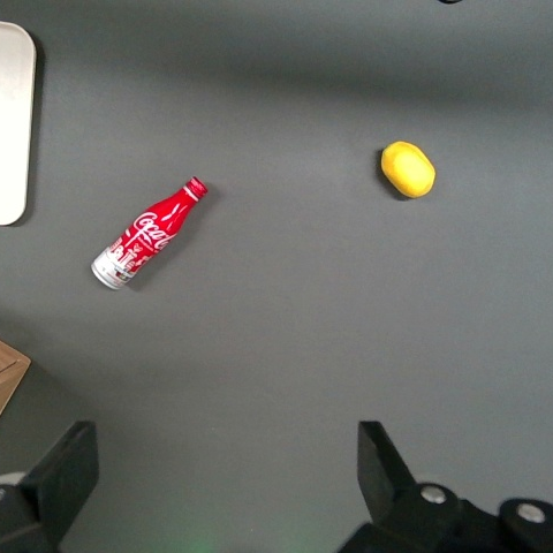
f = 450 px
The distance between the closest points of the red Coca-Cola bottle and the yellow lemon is 0.236 meters.
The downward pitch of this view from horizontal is 80°.
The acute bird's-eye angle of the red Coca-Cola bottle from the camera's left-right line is 41°.
